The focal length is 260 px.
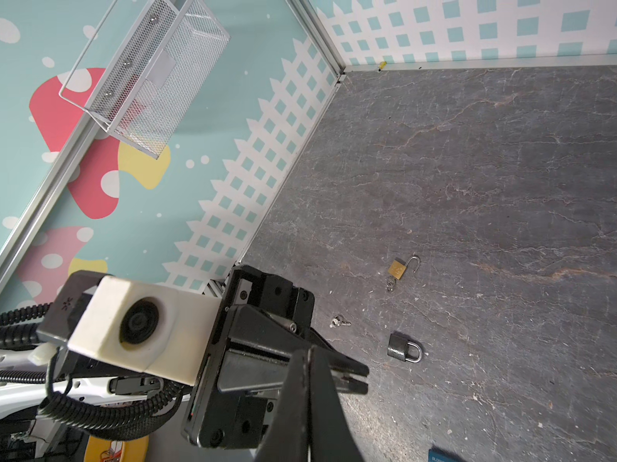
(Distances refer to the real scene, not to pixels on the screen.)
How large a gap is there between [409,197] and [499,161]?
0.150 m

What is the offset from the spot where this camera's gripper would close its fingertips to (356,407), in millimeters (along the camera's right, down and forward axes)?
(78, 223, 337)

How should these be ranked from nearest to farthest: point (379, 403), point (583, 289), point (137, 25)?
point (583, 289), point (379, 403), point (137, 25)

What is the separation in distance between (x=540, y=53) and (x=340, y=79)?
0.471 metres

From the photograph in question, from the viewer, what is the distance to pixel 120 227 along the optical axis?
59.7 cm

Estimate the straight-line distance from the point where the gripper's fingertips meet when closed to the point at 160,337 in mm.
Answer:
86

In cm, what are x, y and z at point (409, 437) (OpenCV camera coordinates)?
(14.4, 27.4, 37.8)

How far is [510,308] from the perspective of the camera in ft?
1.169

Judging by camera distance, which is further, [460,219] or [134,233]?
[134,233]

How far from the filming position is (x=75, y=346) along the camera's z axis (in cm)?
11.0

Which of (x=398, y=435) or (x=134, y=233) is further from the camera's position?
(x=134, y=233)

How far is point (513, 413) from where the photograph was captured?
0.324 metres

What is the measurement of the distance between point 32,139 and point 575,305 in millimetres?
866

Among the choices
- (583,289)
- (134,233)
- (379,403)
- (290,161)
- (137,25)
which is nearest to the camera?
(583,289)

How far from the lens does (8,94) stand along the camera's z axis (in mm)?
425

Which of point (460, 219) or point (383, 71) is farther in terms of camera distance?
point (383, 71)

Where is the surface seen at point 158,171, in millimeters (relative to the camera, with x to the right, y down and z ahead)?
(-350, -131, 604)

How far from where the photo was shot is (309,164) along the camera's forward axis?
70.4cm

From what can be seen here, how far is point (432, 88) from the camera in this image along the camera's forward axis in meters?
0.545

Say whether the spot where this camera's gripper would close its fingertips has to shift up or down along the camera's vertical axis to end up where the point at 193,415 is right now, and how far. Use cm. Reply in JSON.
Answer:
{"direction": "down", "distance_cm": 5.2}

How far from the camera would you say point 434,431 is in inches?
14.33

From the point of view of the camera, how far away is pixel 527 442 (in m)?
0.309

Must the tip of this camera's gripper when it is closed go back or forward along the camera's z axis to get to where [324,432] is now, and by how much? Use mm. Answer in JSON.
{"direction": "back", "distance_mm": 35}

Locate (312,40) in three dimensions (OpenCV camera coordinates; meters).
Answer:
(0.013, -0.510, 0.720)

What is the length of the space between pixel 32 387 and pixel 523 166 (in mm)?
666

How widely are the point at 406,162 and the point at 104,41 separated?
61.2 cm

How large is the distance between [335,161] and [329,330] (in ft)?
1.235
